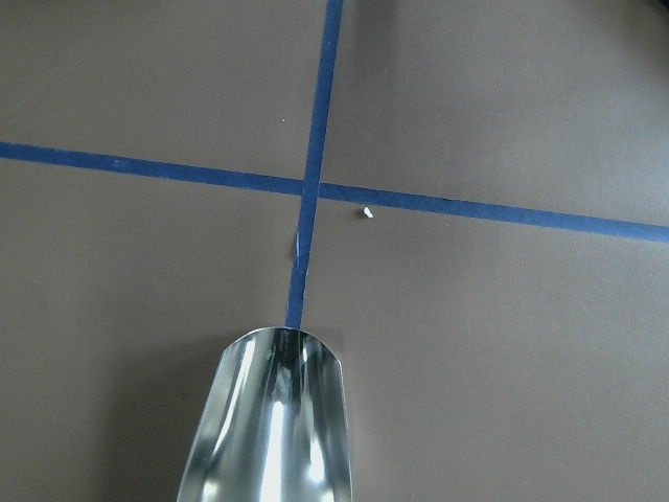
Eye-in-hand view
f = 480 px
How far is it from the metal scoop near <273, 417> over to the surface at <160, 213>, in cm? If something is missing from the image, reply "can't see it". 15 centimeters.
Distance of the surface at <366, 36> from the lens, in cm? 31 centimeters.
